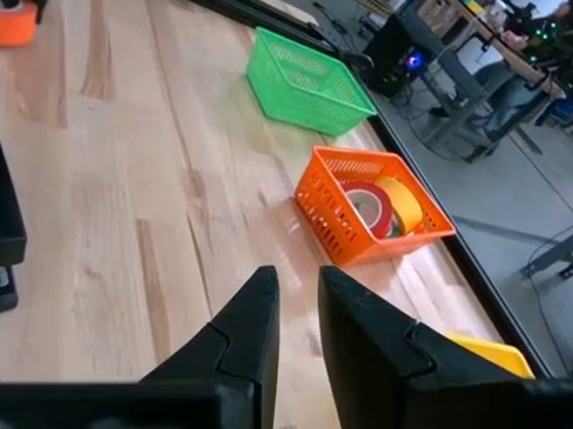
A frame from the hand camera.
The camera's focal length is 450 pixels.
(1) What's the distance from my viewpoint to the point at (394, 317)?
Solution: 7.8 centimeters from the camera.
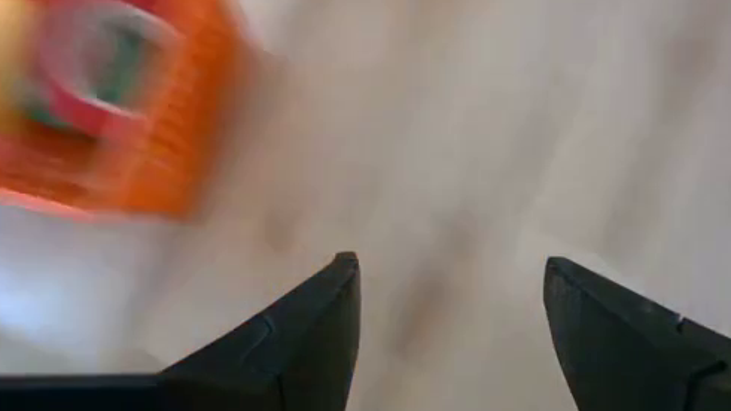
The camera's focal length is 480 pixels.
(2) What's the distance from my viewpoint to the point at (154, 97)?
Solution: 17.8 centimeters from the camera.
